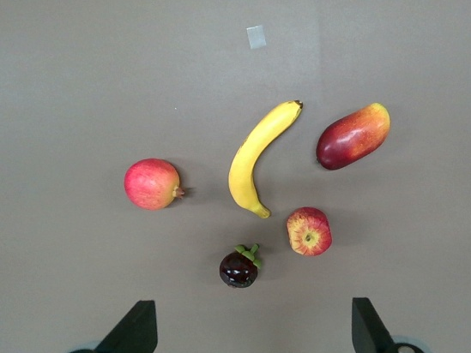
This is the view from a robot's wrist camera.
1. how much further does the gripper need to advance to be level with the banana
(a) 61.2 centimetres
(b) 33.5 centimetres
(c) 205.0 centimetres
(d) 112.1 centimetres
b
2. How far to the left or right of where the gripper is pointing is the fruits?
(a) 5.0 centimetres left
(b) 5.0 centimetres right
a
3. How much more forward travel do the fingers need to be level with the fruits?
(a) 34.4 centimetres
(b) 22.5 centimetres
a
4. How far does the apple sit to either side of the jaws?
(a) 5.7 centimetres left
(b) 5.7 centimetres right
b
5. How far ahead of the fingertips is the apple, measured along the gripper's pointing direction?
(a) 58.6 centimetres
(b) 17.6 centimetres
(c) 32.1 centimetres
c
